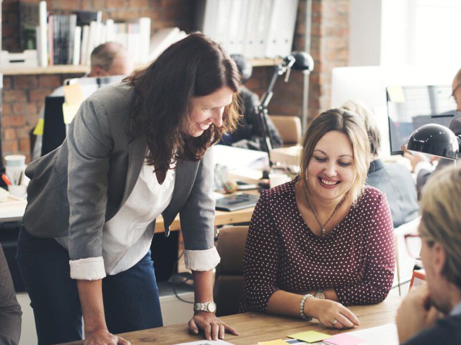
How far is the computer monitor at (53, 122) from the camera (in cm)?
331.1
